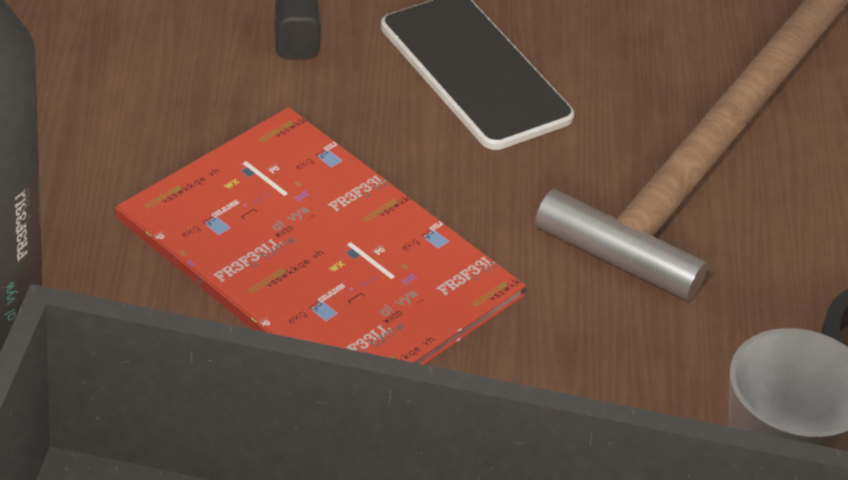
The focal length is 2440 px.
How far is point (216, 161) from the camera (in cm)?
157.1
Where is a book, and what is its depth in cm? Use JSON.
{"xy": [319, 246], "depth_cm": 152.4}
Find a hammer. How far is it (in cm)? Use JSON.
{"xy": [685, 168], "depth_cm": 158.4}
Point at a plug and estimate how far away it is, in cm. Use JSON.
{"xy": [297, 28], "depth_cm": 164.4}
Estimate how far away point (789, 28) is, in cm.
169.7
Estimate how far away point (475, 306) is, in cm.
149.8
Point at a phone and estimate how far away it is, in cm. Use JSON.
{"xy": [477, 72], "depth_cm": 166.0}
